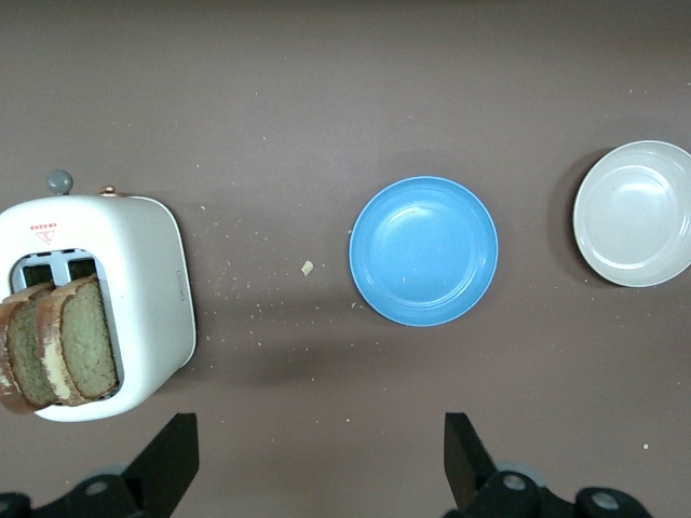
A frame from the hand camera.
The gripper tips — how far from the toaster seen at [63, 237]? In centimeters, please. Estimated at 34.8cm.
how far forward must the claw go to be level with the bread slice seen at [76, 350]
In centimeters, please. 18.6cm in the pointing direction.
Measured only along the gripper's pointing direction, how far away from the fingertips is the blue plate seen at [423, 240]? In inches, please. The blue plate seen at [423, 240]: 15.9in.
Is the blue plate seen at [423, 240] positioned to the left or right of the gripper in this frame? From what I can see, right.
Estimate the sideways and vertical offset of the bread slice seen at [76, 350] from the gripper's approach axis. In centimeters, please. Move the gripper 22.2cm left and 2.8cm down.
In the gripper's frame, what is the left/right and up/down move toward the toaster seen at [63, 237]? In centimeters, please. It's 25.5cm left and 6.6cm up in the gripper's frame.
